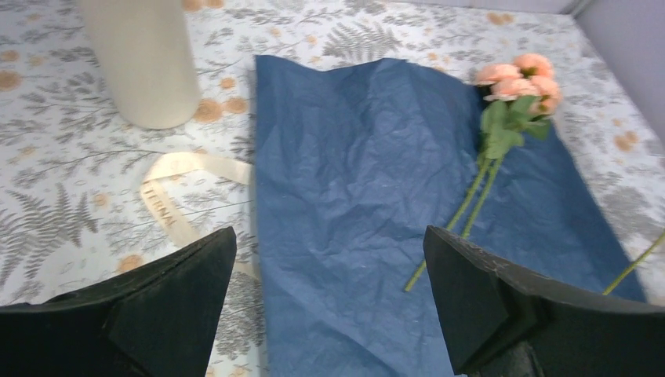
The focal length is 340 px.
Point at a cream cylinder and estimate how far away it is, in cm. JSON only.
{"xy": [135, 27], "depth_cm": 28.9}
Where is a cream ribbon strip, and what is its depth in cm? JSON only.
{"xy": [179, 162], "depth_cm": 38.1}
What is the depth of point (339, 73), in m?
0.49
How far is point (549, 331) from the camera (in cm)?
6.3
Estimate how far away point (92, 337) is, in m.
0.06
